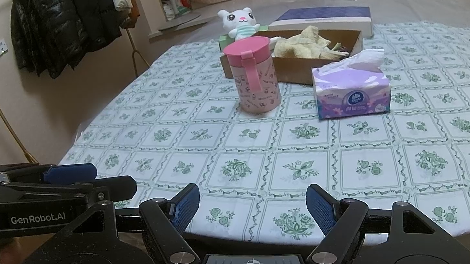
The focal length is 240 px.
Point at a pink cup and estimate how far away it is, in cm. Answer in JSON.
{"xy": [249, 56], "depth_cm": 41.4}
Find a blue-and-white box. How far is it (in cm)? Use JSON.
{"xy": [355, 18], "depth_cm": 69.4}
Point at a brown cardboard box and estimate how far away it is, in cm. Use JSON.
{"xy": [294, 70], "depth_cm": 53.0}
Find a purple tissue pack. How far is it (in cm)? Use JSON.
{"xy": [357, 89], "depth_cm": 37.7}
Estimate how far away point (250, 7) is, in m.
1.652
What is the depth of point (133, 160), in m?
0.463
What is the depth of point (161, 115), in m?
0.576
